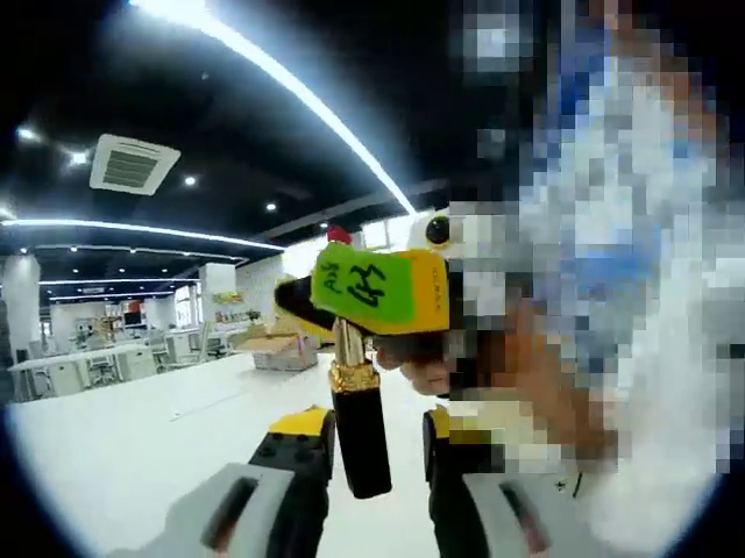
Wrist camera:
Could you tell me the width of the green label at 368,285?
2.1 centimeters

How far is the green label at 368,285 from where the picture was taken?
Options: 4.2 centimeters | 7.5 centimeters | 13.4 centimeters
7.5 centimeters

